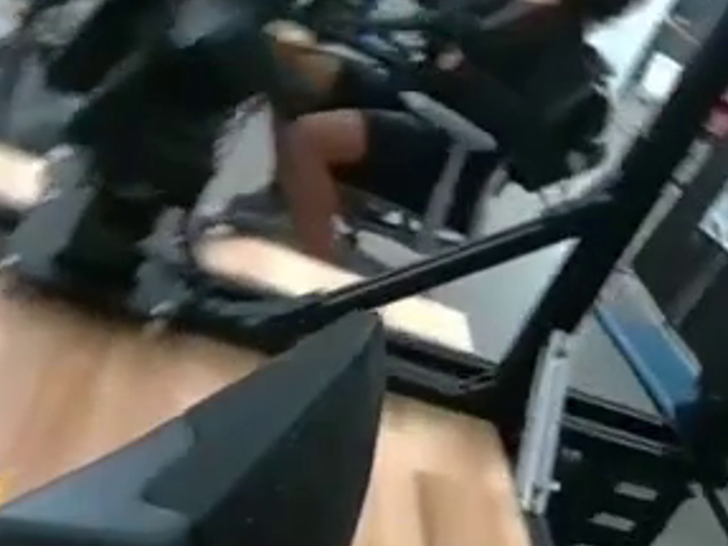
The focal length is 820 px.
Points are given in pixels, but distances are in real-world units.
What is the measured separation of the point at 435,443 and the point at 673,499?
0.30m

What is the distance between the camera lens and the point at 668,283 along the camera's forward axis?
3.64 metres

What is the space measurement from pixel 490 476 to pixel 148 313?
0.30m

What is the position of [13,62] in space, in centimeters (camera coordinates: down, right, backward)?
(-62.8, -101.1, -261.7)

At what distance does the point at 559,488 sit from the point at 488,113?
1389 millimetres

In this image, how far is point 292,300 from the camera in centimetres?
71.6

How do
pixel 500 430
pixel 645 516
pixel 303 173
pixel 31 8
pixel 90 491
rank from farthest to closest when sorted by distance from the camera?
pixel 31 8
pixel 303 173
pixel 645 516
pixel 500 430
pixel 90 491

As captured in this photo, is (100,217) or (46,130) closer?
(100,217)

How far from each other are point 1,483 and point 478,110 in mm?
1672

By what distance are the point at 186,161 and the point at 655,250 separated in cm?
348.8

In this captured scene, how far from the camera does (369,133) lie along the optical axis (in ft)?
6.72

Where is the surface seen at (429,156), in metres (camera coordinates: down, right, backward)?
(-0.296, 0.172, -2.085)

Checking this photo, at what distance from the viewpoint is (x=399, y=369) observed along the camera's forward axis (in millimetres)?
745

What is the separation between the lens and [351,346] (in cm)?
9.4

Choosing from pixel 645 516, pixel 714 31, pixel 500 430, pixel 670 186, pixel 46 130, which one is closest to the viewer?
pixel 714 31

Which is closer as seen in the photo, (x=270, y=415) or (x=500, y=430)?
(x=270, y=415)

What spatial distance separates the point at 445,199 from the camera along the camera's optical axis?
2163mm

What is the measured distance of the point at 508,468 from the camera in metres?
0.71

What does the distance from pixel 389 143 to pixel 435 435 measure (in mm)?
1427

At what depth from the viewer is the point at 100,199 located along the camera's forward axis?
649 mm

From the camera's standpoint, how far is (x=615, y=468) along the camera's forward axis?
793mm

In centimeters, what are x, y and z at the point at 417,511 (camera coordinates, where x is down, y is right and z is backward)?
(17.5, 4.2, -62.4)

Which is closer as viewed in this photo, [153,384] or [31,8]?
[153,384]
